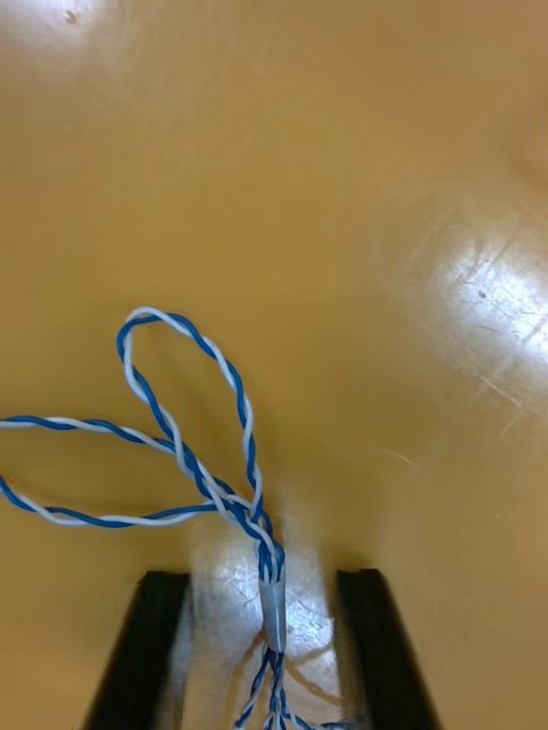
Input: Could you estimate how far pixel [198, 630] is from the camera? Answer in millimetres.
Output: 103 millimetres
Input: Could you estimate how far pixel [47, 407] is from the camera? Answer in millimetres.
Output: 84 millimetres
Input: Could you estimate how far pixel [322, 394] is from the camera? Answer in millimetres.
Output: 85 millimetres
Input: Could you estimate how far pixel [94, 275] is from the camera? Answer in millimetres.
Output: 76 millimetres
Input: Could you estimate how far pixel [218, 349] is from the camera? Answer in millimetres.
Output: 81 millimetres
Input: Could you estimate how far pixel [283, 700] is from the camera? Answer in millimetres.
Output: 111 millimetres
Input: how far away is pixel [470, 37] from the camera in this shot
Answer in millimetres.
Output: 67 millimetres
